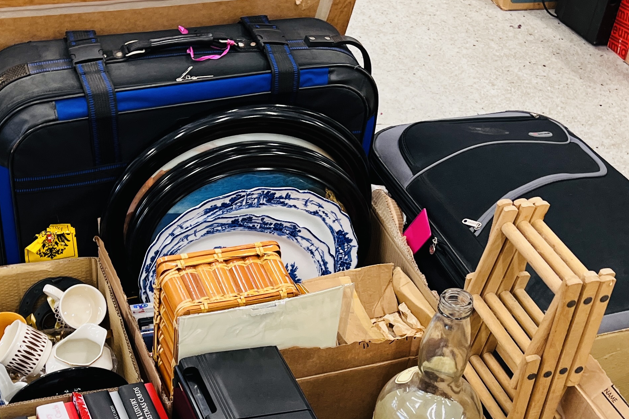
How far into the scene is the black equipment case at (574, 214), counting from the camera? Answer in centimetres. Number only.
169.5
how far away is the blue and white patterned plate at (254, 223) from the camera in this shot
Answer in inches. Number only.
65.0
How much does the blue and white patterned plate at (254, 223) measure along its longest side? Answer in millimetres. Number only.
282
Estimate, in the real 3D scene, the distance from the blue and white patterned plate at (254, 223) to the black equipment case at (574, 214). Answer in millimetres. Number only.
473
